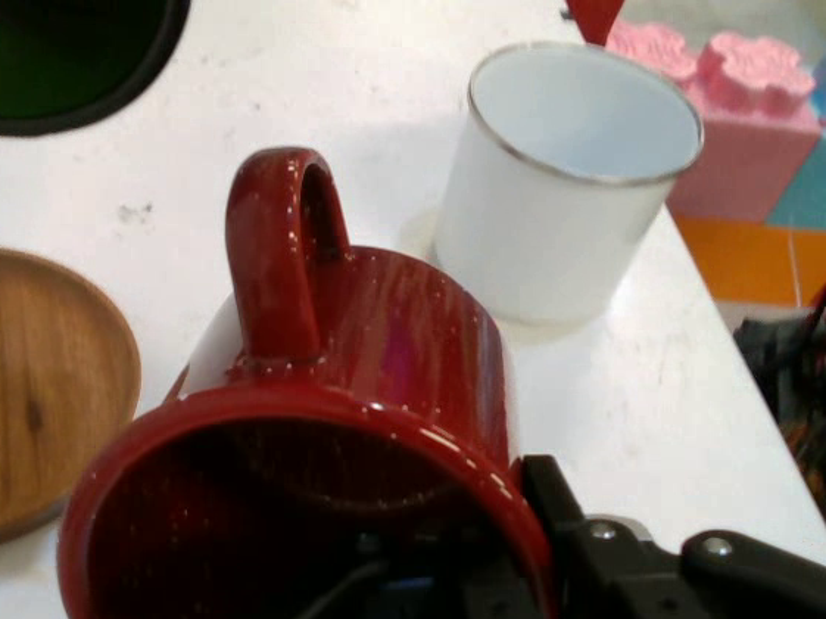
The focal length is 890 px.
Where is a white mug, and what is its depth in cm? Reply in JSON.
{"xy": [579, 140], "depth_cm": 45.7}
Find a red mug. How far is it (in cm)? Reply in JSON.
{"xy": [336, 401], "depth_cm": 12.8}
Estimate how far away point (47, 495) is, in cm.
33.5
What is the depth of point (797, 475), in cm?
41.4
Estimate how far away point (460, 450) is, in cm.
13.2
